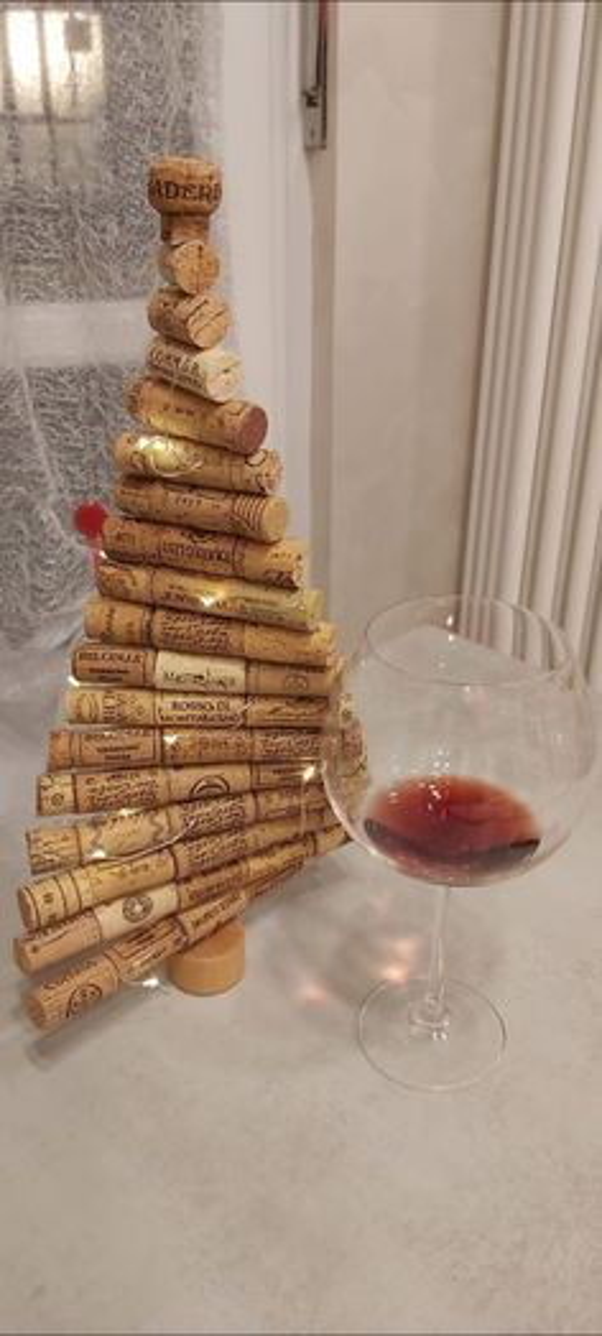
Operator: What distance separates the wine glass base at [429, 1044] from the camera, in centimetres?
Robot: 73.2 cm
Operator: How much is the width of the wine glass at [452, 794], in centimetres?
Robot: 12.0 cm
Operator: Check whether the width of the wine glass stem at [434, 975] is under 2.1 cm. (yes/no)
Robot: yes
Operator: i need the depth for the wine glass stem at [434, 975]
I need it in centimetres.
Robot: 74.9 cm
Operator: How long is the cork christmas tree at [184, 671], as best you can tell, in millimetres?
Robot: 385 mm
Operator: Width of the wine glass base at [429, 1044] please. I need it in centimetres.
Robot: 6.6 cm
